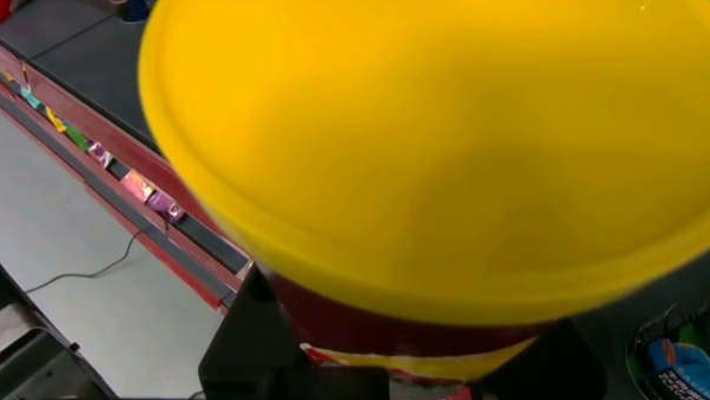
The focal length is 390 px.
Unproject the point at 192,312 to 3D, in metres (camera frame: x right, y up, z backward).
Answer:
(-0.525, -0.364, -1.242)

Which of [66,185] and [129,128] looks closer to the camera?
[129,128]

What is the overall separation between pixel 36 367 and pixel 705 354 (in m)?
0.568

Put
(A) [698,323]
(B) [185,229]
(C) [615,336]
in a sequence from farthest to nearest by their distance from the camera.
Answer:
(B) [185,229], (C) [615,336], (A) [698,323]

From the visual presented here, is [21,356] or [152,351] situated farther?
[152,351]

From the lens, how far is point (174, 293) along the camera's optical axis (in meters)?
1.281

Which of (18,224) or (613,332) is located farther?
(18,224)

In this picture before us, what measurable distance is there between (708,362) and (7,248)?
1.949 metres

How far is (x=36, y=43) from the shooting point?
0.575 metres

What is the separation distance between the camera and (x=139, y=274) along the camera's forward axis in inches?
52.59

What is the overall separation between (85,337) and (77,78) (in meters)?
1.091

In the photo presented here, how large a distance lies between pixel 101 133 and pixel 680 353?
0.557 metres

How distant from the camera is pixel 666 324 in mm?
214

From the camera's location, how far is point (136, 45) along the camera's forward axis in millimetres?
535

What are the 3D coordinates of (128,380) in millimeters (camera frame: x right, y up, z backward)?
(-688, -548, -1162)

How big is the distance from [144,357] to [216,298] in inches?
11.92

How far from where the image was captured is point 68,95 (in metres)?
0.482

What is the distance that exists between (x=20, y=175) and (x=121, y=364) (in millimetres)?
1023

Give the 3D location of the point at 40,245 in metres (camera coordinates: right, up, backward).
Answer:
(-1.187, -0.171, -1.440)

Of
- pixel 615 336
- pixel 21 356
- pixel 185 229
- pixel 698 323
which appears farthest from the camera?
pixel 185 229

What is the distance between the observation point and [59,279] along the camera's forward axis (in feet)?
4.491

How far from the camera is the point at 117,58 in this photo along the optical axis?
519 millimetres

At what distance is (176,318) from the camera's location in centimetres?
124.0
